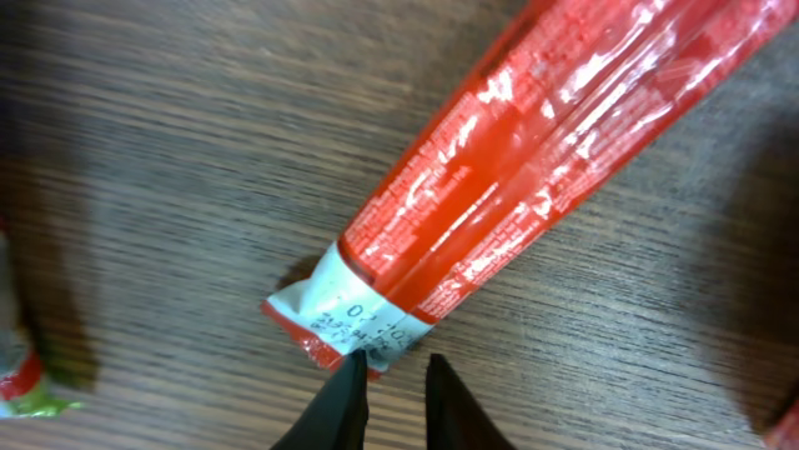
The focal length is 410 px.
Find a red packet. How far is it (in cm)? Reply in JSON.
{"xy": [597, 68], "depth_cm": 5.9}
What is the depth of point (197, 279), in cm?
9.9
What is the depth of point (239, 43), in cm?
7.2
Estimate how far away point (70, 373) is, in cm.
12.1
